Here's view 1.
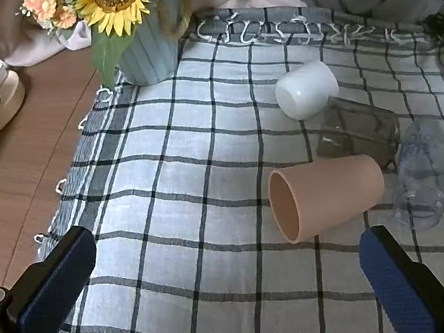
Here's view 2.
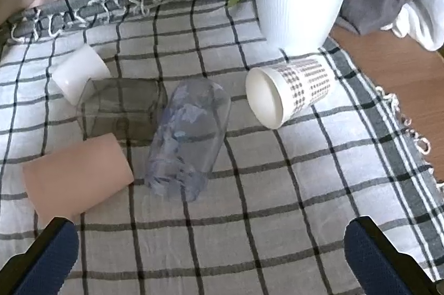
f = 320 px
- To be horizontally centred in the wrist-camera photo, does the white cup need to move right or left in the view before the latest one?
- left
